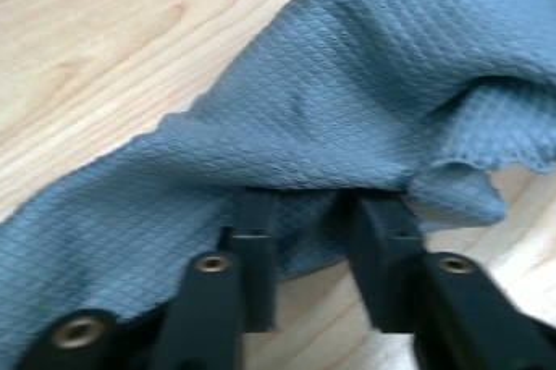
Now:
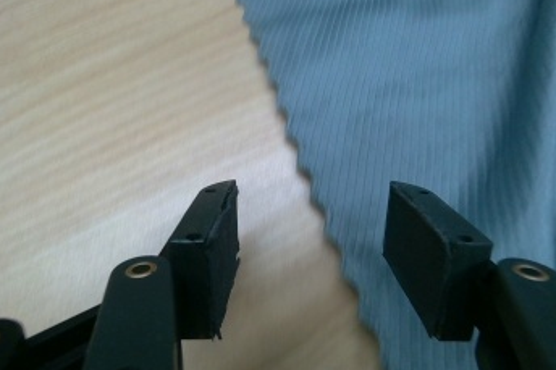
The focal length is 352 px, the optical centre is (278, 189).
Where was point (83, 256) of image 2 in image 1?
out of view
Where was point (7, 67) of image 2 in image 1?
out of view
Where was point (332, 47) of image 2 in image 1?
out of view
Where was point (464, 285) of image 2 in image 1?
on the gripper
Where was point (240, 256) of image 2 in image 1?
moved
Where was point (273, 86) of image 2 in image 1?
out of view
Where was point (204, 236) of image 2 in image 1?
on the gripper
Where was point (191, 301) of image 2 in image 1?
on the gripper
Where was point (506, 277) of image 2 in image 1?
on the gripper
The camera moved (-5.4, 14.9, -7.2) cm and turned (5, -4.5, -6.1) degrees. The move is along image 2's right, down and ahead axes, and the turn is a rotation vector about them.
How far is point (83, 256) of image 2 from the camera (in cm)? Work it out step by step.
In image 1: out of view, so can't triangulate
Depth ≈ 11.3 cm
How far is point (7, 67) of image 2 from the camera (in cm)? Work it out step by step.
In image 1: out of view, so can't triangulate
Depth ≈ 14.9 cm
